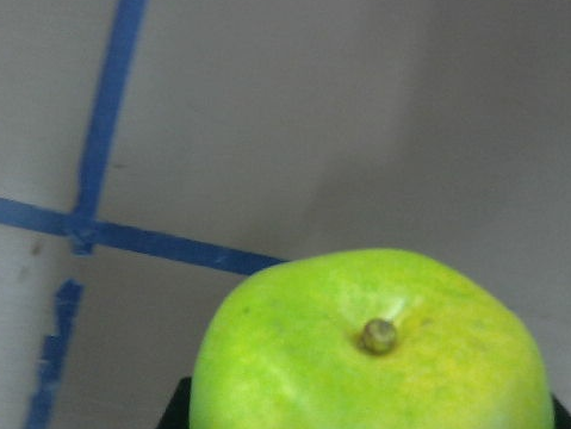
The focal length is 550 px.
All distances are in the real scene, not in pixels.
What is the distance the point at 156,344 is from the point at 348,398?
0.406 feet

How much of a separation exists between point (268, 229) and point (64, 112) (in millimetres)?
89

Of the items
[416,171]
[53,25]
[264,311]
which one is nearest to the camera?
[264,311]

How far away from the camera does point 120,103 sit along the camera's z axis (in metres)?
0.209

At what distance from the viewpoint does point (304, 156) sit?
0.719 ft

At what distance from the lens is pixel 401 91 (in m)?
0.215

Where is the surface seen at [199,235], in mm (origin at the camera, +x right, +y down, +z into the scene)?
(-34, 8, 224)

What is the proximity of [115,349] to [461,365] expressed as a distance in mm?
152

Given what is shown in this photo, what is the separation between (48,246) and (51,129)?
0.150 feet

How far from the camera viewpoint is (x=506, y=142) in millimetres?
224

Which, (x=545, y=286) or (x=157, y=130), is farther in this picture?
(x=545, y=286)

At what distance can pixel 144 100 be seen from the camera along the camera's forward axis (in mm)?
210

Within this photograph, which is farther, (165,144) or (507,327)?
(165,144)

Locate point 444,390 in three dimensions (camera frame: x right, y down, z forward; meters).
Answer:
(0.037, 0.042, 0.131)

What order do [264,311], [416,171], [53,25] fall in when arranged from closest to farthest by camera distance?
[264,311] < [53,25] < [416,171]

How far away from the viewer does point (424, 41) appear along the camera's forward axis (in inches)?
8.31

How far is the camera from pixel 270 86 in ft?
0.694

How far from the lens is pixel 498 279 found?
239 millimetres

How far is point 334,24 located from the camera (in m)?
0.207

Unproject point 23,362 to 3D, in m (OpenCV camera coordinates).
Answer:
(-0.107, 0.060, 0.232)

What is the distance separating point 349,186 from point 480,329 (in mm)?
93

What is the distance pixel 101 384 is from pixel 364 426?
14.6cm

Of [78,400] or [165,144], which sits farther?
[78,400]
